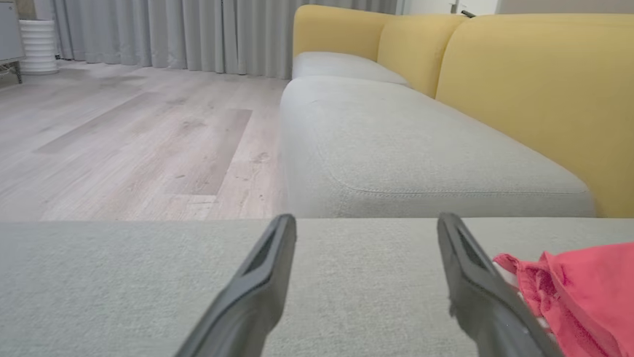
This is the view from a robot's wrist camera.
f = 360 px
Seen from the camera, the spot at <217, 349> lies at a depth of 64 mm.
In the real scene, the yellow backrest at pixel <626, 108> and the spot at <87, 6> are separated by 3861 mm, point to point.
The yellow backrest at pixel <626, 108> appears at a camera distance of 619 mm.
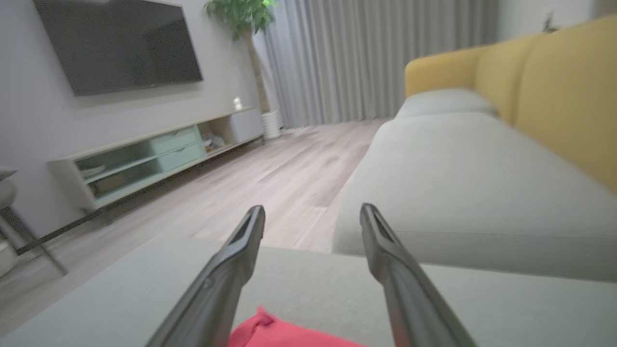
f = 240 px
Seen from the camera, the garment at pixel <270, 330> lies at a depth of 202 mm.
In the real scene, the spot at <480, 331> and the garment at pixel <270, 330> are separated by 200 mm, point to point.
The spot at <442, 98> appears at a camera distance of 1698 mm.
